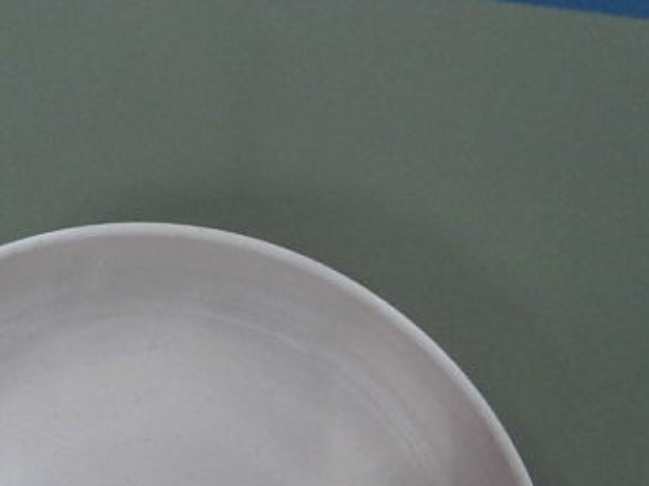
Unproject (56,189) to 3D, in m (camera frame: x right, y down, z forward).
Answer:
(-0.071, -0.014, 0.252)

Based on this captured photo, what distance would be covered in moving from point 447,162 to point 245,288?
0.062 metres

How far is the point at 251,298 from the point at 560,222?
0.270 ft

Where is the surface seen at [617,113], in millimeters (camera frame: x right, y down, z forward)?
(77, -34, 242)

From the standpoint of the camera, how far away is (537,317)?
0.240 m

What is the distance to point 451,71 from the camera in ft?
0.807

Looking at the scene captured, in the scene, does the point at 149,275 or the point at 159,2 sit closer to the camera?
the point at 149,275

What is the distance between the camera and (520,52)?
0.245 m

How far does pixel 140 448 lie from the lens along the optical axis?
24.0cm

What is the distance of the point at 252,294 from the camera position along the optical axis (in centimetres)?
23.0

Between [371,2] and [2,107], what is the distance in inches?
4.00

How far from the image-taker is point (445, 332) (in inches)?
9.49

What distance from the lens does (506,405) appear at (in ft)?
0.783

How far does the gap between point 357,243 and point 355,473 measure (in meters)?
0.059

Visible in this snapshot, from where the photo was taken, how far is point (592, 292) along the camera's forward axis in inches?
9.42

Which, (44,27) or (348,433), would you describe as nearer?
(348,433)

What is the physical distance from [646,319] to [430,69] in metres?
0.086

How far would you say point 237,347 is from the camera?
23.9 centimetres

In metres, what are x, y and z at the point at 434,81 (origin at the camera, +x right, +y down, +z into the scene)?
(0.029, -0.043, 0.246)
